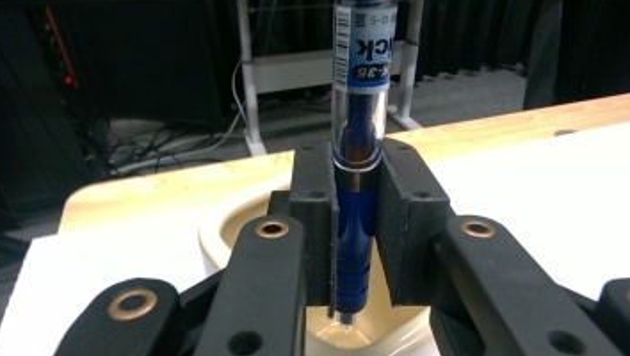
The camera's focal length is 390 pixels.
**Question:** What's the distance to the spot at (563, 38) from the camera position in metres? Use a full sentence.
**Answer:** In this image, the depth of the spot at (563, 38) is roughly 1.28 metres.

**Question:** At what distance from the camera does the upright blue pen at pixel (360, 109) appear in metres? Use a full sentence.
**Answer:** The depth of the upright blue pen at pixel (360, 109) is 0.08 metres.

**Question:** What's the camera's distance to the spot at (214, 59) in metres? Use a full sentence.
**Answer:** The distance between the lens and the spot at (214, 59) is 1.62 metres.

